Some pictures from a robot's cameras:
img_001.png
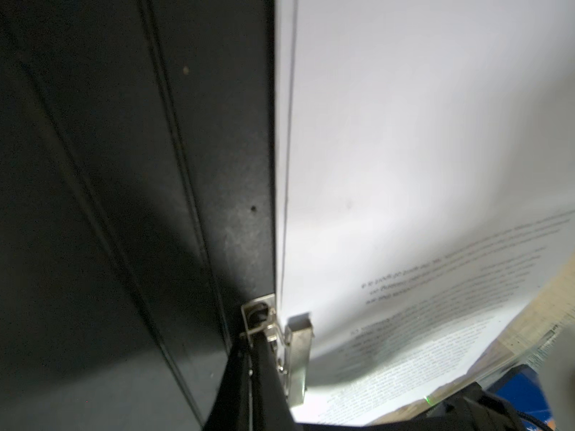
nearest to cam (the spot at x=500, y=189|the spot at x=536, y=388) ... spot at x=500, y=189
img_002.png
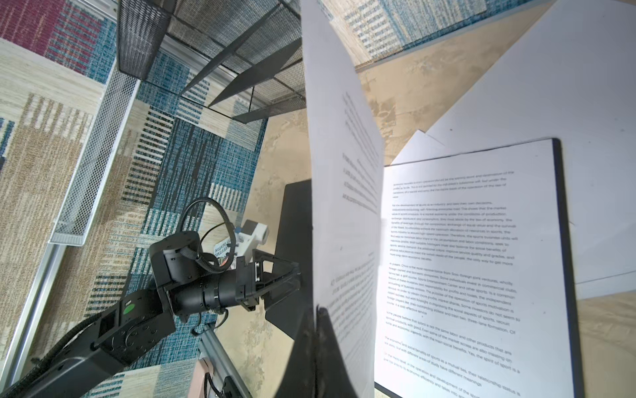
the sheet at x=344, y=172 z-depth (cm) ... 11.2
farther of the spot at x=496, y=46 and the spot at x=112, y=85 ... spot at x=112, y=85
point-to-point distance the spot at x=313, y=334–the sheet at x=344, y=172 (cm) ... 6.7
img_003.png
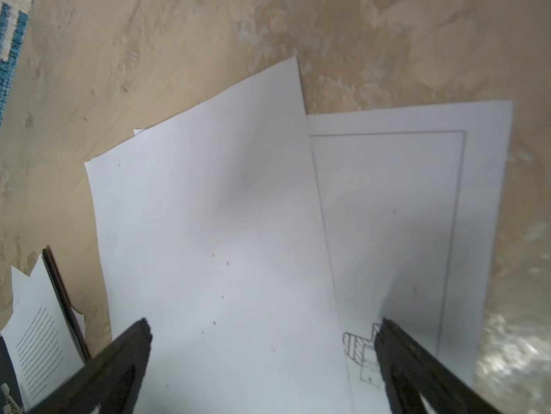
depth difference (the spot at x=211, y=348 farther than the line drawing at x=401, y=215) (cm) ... 5.4
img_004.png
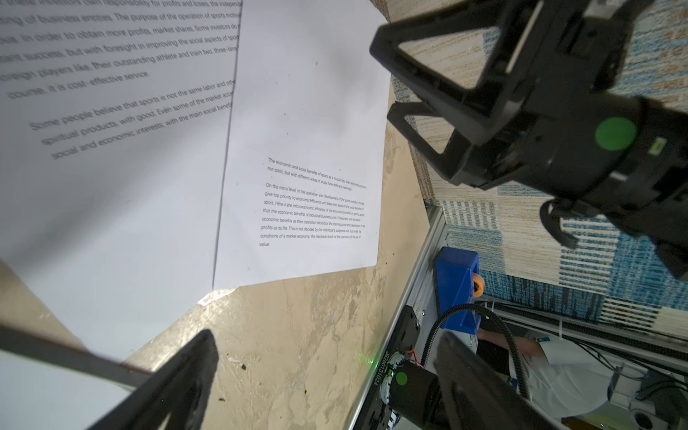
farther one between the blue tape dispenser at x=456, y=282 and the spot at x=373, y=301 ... blue tape dispenser at x=456, y=282
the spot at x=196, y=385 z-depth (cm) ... 7.9
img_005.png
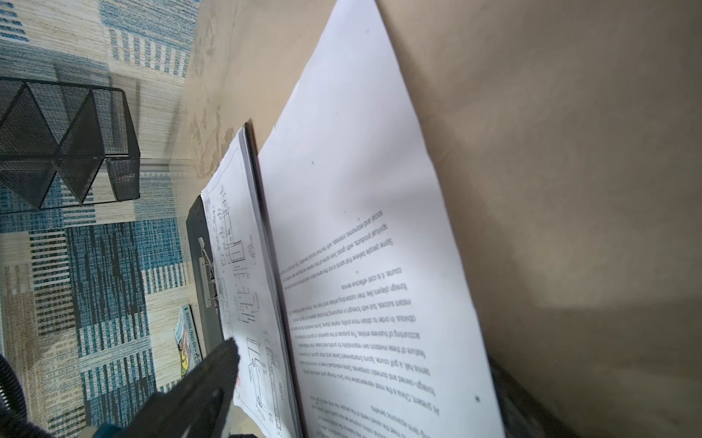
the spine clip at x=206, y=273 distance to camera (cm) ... 41.0
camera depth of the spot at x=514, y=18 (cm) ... 7.5
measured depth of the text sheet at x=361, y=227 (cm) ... 13.4
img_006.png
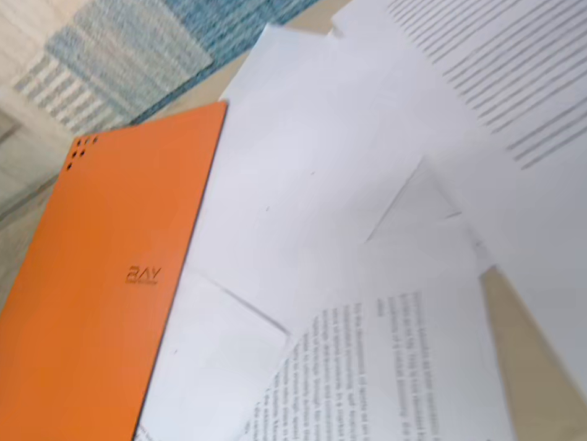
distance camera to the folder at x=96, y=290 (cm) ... 35.3
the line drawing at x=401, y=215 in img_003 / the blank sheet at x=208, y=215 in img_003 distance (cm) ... 10.7
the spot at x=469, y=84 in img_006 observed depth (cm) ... 24.4
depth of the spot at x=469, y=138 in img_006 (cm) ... 23.0
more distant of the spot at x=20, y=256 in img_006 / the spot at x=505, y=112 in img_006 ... spot at x=20, y=256 in img_006
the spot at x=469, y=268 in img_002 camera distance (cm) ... 26.6
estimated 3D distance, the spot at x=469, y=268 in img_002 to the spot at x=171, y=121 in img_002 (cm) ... 75.6
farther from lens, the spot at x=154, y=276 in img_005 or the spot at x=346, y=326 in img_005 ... spot at x=154, y=276 in img_005
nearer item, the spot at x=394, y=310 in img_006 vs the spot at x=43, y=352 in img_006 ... spot at x=394, y=310 in img_006
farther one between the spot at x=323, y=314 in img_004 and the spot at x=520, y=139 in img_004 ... spot at x=323, y=314 in img_004
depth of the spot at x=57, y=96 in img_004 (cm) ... 11.0
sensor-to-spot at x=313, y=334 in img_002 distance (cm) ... 7.7
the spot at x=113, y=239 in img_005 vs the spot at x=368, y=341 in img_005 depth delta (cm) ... 57.6
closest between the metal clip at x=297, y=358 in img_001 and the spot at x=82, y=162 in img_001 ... spot at x=82, y=162 in img_001
